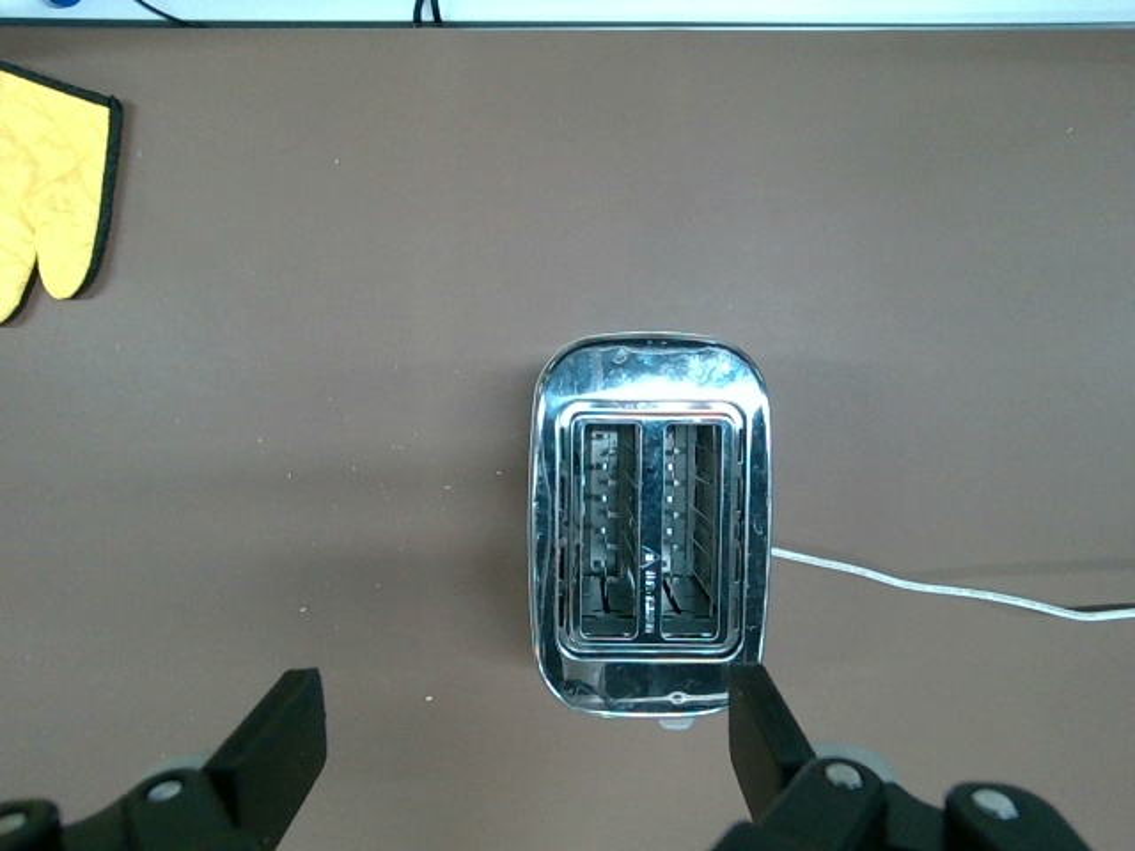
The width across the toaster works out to 15.5 centimetres.
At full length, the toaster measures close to 24.2 centimetres.
